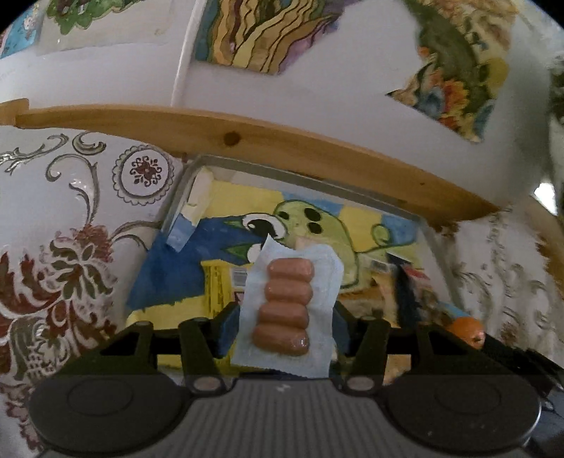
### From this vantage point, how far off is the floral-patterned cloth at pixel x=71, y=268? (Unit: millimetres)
about 156 millimetres

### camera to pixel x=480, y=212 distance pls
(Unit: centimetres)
about 39.3 centimetres

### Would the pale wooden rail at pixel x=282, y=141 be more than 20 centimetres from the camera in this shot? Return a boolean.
true

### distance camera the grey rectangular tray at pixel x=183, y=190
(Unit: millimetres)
about 266 millimetres

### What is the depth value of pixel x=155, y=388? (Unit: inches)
about 2.1 inches

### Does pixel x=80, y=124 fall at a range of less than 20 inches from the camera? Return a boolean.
true

